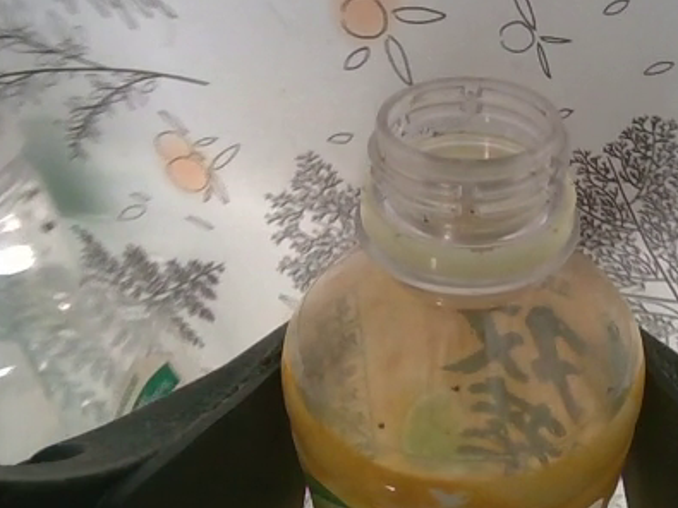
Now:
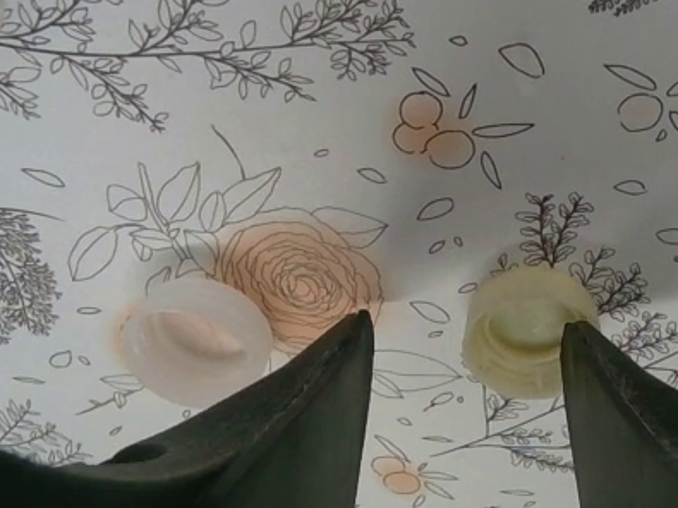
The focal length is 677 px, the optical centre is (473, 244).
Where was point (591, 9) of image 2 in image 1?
out of view
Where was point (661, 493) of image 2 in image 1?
on the gripper
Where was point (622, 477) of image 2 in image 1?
on the gripper
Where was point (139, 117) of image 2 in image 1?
out of view
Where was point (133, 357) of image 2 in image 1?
out of view
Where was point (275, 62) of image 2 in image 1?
out of view
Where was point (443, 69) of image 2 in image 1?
out of view
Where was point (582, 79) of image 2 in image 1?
out of view
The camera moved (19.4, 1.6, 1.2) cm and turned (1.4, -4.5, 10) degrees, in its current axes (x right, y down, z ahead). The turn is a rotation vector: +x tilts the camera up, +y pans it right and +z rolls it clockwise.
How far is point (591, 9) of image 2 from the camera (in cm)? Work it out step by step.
Same point in image 1: out of view, so can't triangulate
Depth by eye ≈ 11.7 cm
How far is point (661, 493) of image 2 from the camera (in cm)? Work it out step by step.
Same point in image 1: it moves with the camera, so can't triangulate
Depth by eye ≈ 7.0 cm
